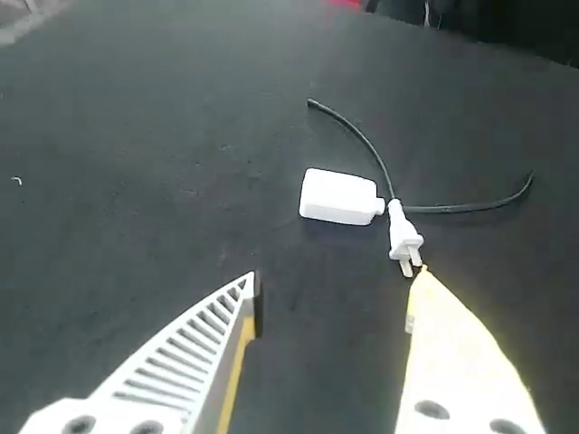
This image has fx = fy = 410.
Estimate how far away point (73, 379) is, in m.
0.227
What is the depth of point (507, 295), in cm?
25.6
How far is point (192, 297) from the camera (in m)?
0.253
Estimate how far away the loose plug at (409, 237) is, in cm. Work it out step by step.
Physical size ≈ 2.1 cm
Endpoints: (389, 238), (422, 237)
Apparent size = √((422 - 389)² + (238 - 237)²) = 33 px
Depth = focal length · physical size / apparent size = 410 · 2.1 / 33 = 26.1 cm
